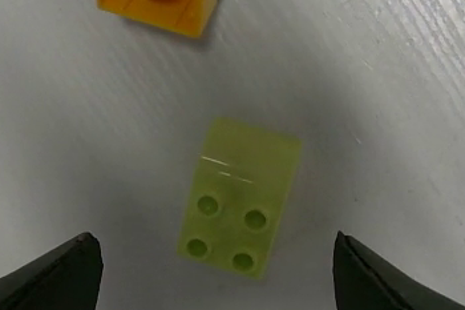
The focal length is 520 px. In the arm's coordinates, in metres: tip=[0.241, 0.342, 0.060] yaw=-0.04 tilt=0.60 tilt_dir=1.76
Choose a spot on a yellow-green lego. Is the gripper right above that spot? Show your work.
Yellow-green lego: at (247, 161)
Going straight down, the gripper lands at: (230, 218)
Error right in the image: about 0.004 m
Error up in the image: about 0.018 m
Image right, in the arm's axes = (cos(yaw), sin(yaw)) = (cos(-0.04), sin(-0.04)) = (0.999, -0.040)
Image up, in the arm's axes = (-sin(yaw), cos(yaw)) = (0.040, 0.999)
Move = error right * image right + error up * image up = 0.004 * (0.999, -0.040) + 0.018 * (0.040, 0.999) = (0.005, 0.018) m
New position = tip + move = (0.241, 0.342) + (0.005, 0.018) = (0.246, 0.360) m
Distance to move = sqrt(0.005^2 + 0.018^2) = 0.019 m
Lined up (within 0.02 m)? 0.019 < 0.02, so yes
